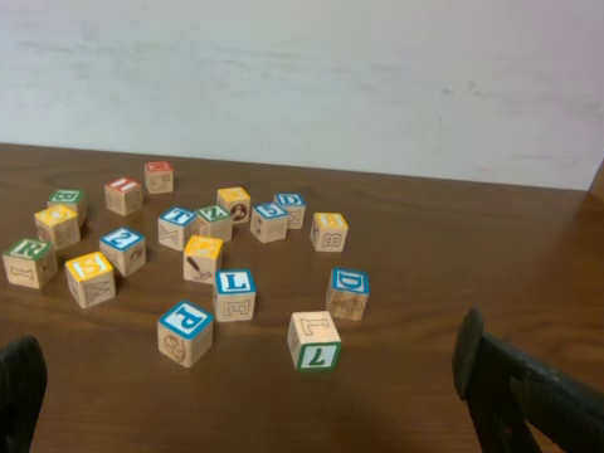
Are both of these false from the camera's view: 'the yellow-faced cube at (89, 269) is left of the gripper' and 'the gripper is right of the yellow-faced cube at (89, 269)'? No.
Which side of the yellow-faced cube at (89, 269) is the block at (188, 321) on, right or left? Right.
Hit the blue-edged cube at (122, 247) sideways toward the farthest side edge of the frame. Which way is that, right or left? Right.
